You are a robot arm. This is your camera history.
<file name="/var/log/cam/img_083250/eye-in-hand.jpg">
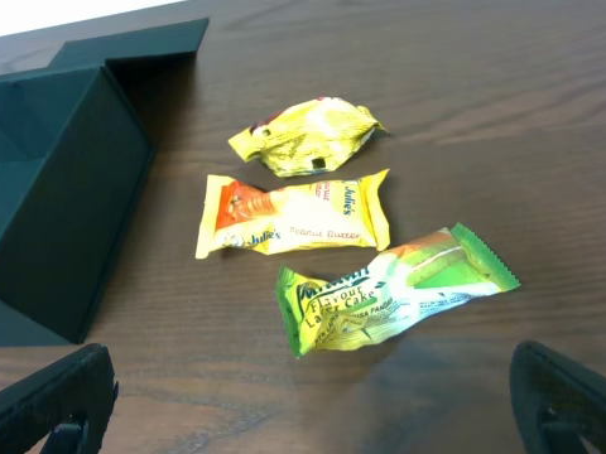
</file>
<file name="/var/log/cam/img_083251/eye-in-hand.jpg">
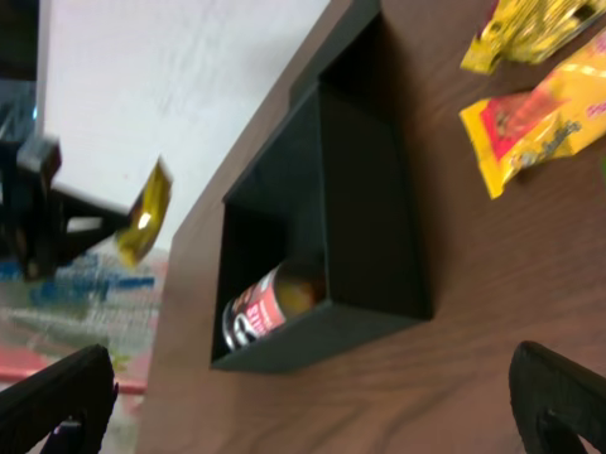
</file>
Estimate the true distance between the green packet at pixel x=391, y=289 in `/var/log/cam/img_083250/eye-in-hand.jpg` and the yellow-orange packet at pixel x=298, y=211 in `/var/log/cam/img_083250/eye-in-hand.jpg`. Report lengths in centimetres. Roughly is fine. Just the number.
8
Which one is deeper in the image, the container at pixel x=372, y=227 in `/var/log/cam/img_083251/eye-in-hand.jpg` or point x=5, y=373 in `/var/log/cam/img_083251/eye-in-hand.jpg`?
point x=5, y=373 in `/var/log/cam/img_083251/eye-in-hand.jpg`
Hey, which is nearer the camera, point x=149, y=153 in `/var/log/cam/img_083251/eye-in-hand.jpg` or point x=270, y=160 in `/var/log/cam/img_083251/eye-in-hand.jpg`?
point x=270, y=160 in `/var/log/cam/img_083251/eye-in-hand.jpg`
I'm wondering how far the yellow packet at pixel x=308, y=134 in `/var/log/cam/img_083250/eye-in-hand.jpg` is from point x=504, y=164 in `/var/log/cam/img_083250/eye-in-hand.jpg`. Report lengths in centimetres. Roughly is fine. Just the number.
14
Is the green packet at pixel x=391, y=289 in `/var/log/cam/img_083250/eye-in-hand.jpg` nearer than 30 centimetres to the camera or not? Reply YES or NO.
YES
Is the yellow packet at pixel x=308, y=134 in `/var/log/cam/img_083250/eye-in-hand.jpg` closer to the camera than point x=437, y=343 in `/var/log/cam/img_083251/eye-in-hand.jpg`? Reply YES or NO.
NO
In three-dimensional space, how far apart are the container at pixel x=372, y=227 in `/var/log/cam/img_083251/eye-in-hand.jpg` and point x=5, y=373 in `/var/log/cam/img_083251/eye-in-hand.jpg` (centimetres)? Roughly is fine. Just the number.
121
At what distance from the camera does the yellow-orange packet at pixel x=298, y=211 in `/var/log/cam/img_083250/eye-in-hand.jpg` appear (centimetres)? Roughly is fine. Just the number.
26
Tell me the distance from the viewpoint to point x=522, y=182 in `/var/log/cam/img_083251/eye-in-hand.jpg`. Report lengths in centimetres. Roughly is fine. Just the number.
23
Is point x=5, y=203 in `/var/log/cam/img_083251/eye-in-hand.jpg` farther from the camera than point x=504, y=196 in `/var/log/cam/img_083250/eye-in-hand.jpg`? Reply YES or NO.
YES
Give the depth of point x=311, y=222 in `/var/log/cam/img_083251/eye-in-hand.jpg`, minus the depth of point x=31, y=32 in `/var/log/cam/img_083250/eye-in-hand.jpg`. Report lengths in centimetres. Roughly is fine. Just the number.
-14
